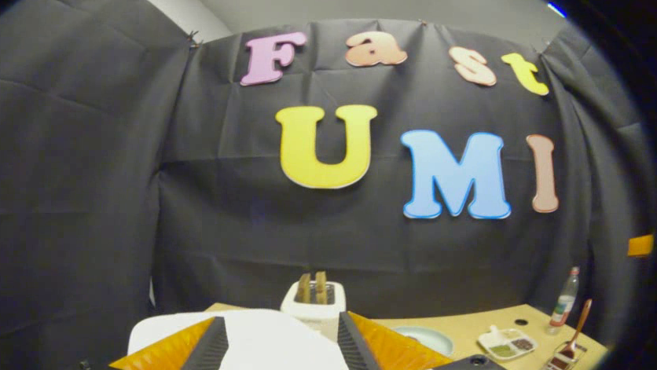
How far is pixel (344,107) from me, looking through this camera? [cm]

87.3

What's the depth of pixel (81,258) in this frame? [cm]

47.1

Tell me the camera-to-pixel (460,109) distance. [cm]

82.3

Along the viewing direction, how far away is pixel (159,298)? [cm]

80.0

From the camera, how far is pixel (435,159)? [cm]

79.3

